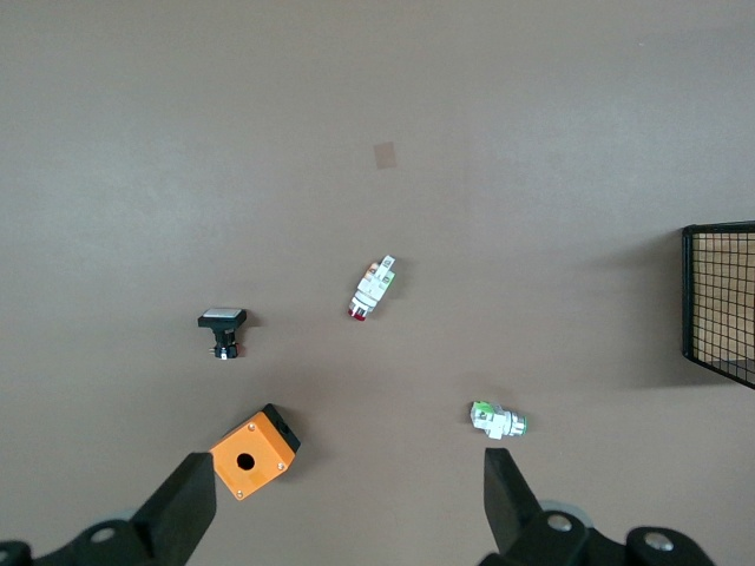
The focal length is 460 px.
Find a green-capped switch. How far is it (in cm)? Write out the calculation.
Position in the image: (498, 420)
Edges: (470, 412), (524, 433)
Size in the image = sqrt((524 - 470)^2 + (433 - 412)^2) = 58 px
Real size ≈ 6.9 cm
Depth = focal length * real size / size in the image = 460 * 6.9 / 58 = 54.7 cm
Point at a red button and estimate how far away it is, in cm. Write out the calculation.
Position in the image: (373, 287)
Edges: (353, 318), (391, 256)
Size in the image = sqrt((391 - 353)^2 + (318 - 256)^2) = 73 px
Real size ≈ 8.6 cm
Depth = focal length * real size / size in the image = 460 * 8.6 / 73 = 54.2 cm
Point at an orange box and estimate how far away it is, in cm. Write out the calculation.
Position in the image: (254, 452)
Edges: (236, 428), (273, 479)
Size in the image = sqrt((273 - 236)^2 + (479 - 428)^2) = 63 px
Real size ≈ 7.5 cm
Depth = focal length * real size / size in the image = 460 * 7.5 / 63 = 54.8 cm
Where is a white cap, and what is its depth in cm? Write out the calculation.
Position in the image: (221, 330)
Edges: (221, 308), (221, 359)
Size in the image = 359 - 308 = 51 px
Real size ≈ 6.5 cm
Depth = focal length * real size / size in the image = 460 * 6.5 / 51 = 58.6 cm
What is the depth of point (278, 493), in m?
0.612
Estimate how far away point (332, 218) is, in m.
0.560
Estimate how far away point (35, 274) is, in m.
0.599
